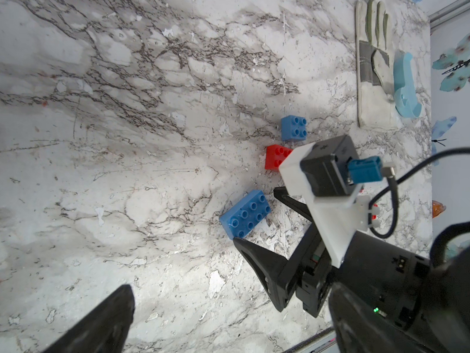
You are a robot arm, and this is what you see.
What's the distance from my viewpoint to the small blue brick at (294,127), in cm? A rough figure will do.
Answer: 29
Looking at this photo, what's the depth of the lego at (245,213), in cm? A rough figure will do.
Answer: 23
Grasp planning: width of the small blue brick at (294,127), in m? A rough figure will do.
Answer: 0.04
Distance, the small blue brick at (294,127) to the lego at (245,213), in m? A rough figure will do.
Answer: 0.14
